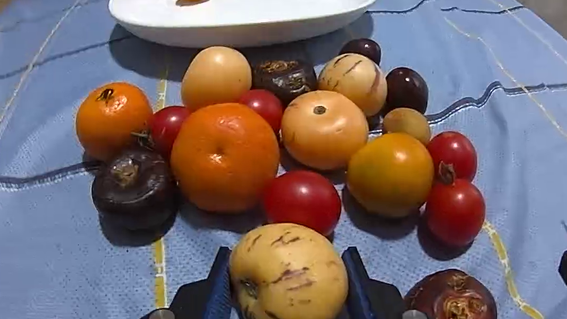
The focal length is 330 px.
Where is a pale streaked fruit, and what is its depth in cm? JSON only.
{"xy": [289, 282], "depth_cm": 9.1}
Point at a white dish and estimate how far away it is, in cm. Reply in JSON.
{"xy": [345, 11], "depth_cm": 20.8}
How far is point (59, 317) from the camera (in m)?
0.109
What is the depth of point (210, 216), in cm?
14.5
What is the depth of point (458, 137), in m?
0.146
